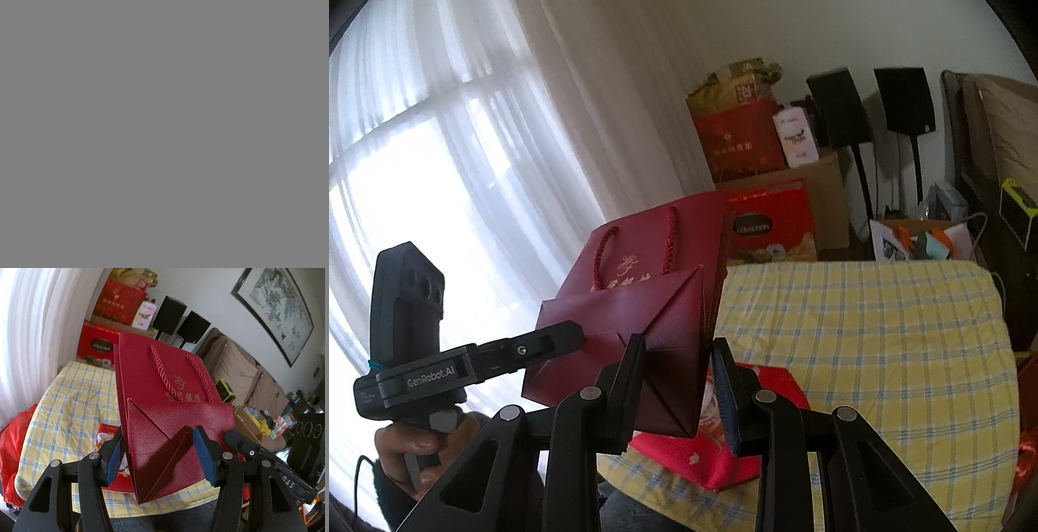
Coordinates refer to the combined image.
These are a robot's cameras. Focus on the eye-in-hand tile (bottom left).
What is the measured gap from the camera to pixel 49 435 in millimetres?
217

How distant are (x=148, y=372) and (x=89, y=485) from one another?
0.11 m

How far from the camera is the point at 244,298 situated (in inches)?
35.45

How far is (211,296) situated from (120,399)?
4.148 feet

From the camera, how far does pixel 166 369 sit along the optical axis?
0.491ft

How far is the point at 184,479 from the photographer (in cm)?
10.1

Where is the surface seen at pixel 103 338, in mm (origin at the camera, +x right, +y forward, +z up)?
(-281, 578, 291)

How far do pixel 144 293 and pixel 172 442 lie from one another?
0.75 metres

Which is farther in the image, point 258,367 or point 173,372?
point 258,367

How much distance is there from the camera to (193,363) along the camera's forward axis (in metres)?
0.18

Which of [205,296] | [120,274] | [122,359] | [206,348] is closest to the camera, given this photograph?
[122,359]

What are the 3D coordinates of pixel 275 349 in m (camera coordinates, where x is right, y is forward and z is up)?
(1.495, 1.310, 0.639)

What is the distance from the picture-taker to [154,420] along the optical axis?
0.10 metres

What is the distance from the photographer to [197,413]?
0.13 metres

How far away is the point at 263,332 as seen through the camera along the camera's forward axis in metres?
1.15

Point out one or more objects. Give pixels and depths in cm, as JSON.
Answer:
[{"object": "sofa", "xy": [236, 373], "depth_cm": 107.8}, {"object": "dark red paper bag", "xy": [161, 391], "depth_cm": 13.2}]

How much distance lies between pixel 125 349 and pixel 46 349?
32.8cm

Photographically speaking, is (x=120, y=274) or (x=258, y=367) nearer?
(x=120, y=274)
